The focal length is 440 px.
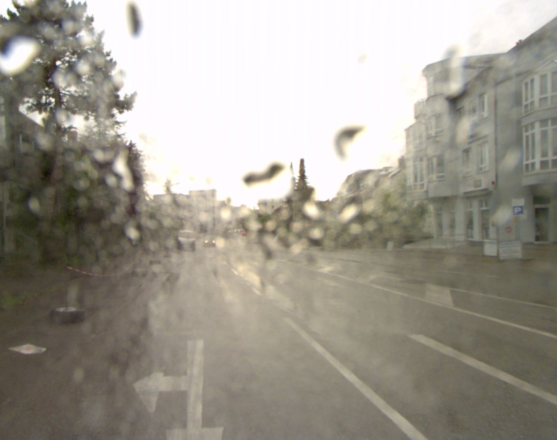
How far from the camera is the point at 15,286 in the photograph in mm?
12292

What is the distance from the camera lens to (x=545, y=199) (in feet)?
86.4

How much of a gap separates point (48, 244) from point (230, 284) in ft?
28.9

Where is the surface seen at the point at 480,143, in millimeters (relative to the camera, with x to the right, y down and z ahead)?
(11308, -4421, 28886)

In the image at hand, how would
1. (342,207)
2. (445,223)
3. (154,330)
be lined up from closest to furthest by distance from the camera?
(154,330) < (445,223) < (342,207)

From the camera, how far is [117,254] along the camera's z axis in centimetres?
3016

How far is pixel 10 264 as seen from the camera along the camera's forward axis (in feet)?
48.6

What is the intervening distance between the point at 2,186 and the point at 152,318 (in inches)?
499

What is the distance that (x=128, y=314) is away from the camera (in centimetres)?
910

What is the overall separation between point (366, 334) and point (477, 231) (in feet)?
79.9

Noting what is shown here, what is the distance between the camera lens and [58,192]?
19465mm

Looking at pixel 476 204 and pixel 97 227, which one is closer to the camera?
pixel 97 227

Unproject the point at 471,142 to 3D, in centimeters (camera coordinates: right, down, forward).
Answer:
(1130, -467, 3009)

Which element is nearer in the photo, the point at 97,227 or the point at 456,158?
the point at 97,227

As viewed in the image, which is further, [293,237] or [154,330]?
[293,237]

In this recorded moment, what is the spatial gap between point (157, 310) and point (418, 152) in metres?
29.0

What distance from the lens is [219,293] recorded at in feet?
40.6

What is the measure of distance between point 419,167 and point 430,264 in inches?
587

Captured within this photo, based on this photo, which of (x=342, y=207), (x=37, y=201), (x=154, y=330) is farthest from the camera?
(x=342, y=207)

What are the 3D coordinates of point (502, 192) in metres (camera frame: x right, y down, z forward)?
(11.40, -1.36, 26.29)

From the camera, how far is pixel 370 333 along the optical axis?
750 centimetres

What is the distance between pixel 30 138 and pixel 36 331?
1639cm

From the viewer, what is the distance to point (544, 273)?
16498 millimetres
